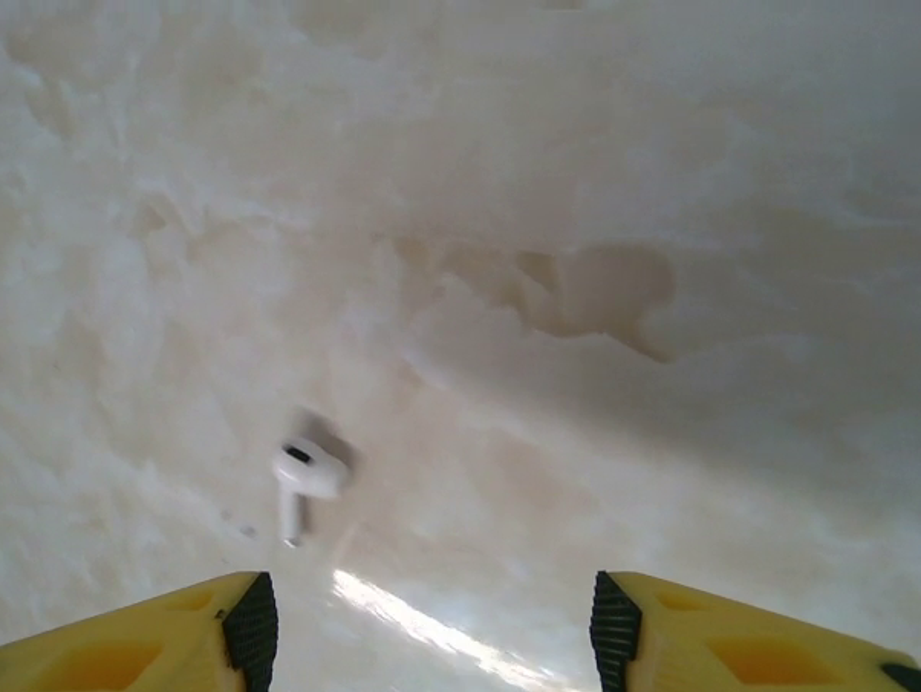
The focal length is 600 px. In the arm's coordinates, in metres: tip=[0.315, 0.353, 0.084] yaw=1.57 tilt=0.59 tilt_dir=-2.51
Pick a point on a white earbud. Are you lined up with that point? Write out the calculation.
White earbud: pixel (311, 473)
Where the gripper would land: (532, 509)
Gap right in the image ≈ -0.060 m
Gap up in the image ≈ 0.008 m
Image right, in the arm's axes = (cos(yaw), sin(yaw)) = (cos(1.57), sin(1.57)) = (0.001, 1.000)
Image up, in the arm's axes = (-sin(yaw), cos(yaw)) = (-1.000, 0.001)
Move = gap right × image right + gap up × image up = -0.060 × (0.001, 1.000) + 0.008 × (-1.000, 0.001) = (-0.008, -0.060) m
Goal = tip + move = (0.315, 0.353) + (-0.008, -0.060) = (0.307, 0.293) m
Distance to move = √((-0.008)² + (-0.060)²) = 0.061 m
Lined up (within 0.02 m)? 0.061 ≥ 0.02, so no
